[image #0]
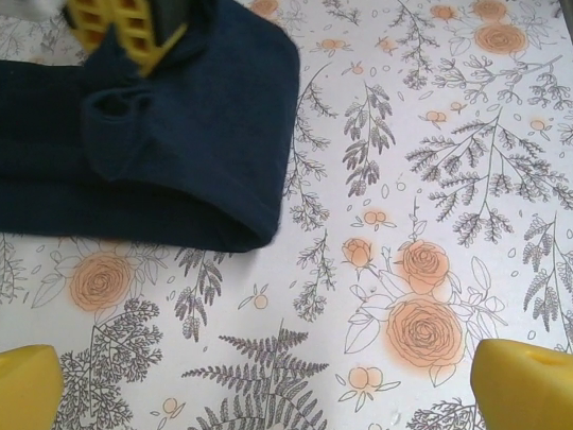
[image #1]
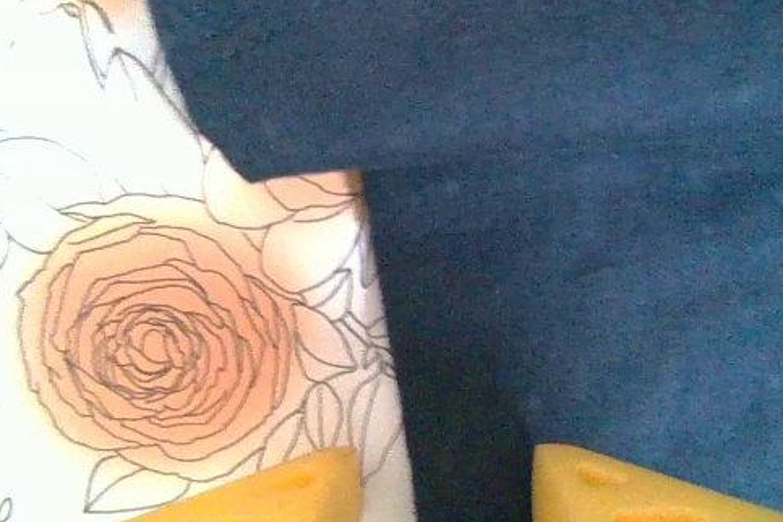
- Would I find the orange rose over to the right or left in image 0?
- right
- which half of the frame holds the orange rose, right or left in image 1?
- left
